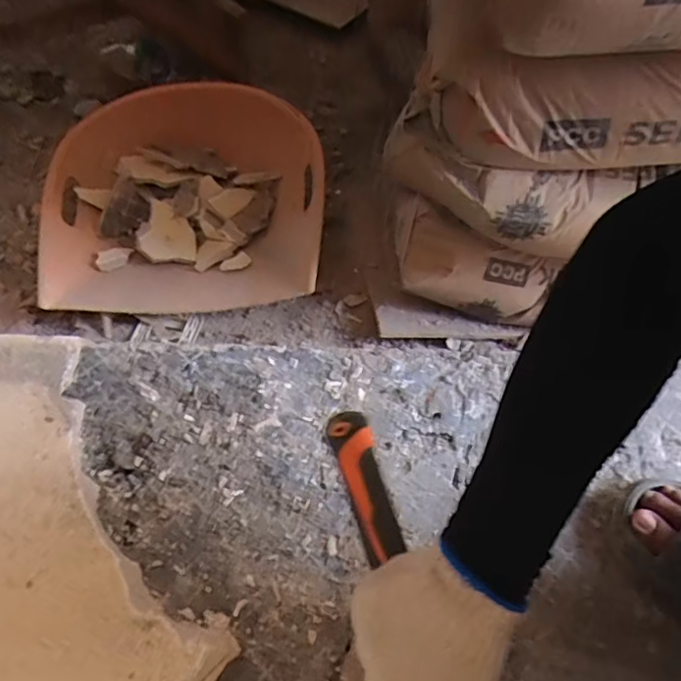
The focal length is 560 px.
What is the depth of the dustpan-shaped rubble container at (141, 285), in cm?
85.2
